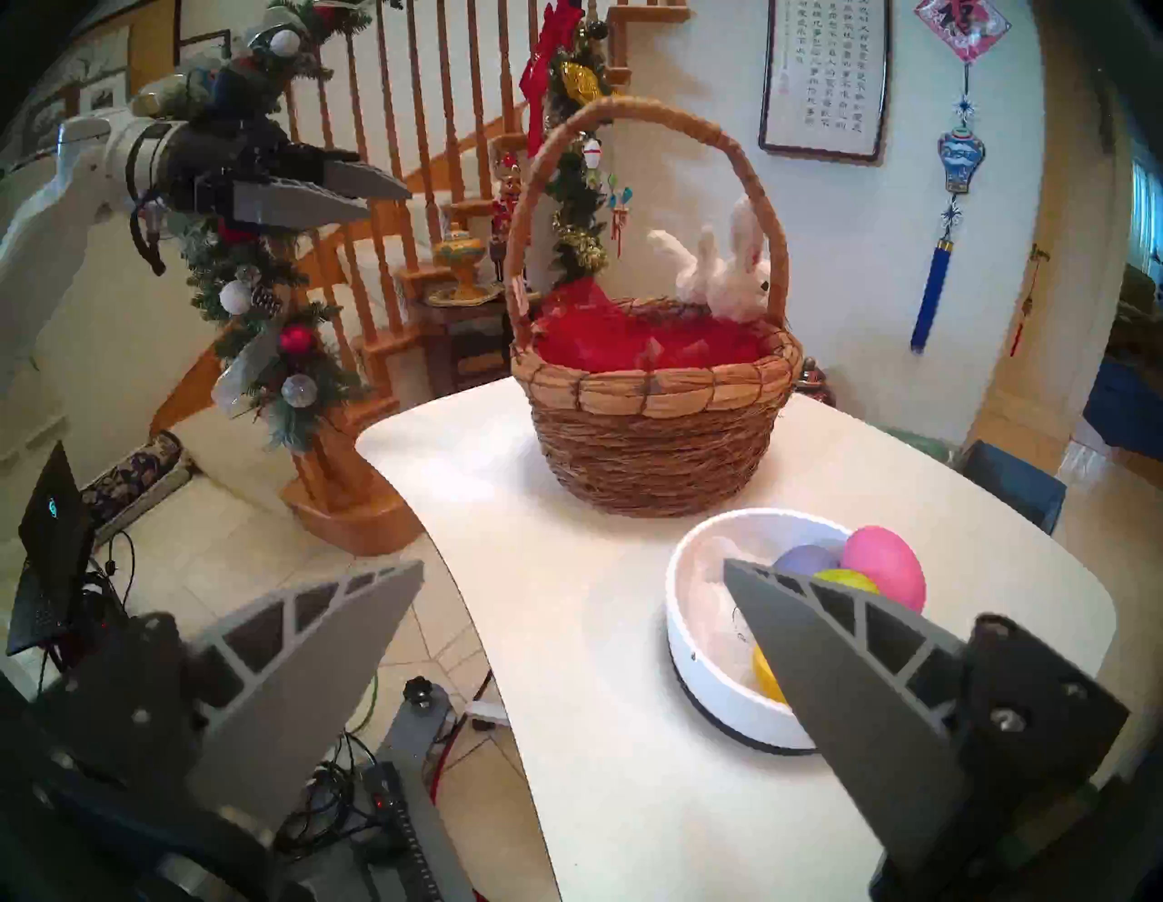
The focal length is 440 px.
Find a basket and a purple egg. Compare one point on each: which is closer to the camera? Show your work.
Basket: pixel (664, 443), depth ≈ 30.0 cm
Purple egg: pixel (805, 558), depth ≈ 23.6 cm
Depths: 23.6 < 30.0
Closer to the camera: purple egg
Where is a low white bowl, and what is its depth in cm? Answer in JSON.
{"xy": [708, 634], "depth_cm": 23.5}
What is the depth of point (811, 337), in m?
1.439
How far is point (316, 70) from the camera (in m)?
0.887
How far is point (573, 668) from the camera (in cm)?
24.7
